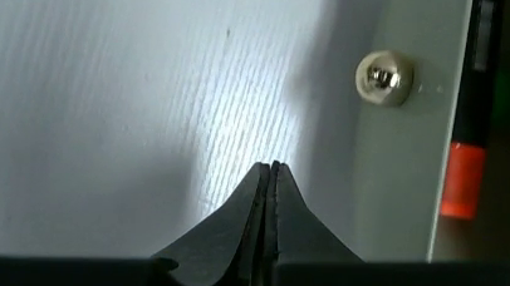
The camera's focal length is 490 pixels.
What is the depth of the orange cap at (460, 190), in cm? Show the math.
Real size: about 3.3 cm
Edges: (456, 218), (469, 144)
Size in the image = sqrt((469 - 456)^2 + (218 - 144)^2) = 75 px
Depth = focal length * real size / size in the image = 490 * 3.3 / 75 = 21.6 cm
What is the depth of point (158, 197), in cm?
22.3
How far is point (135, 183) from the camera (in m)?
0.22
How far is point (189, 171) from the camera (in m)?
0.23
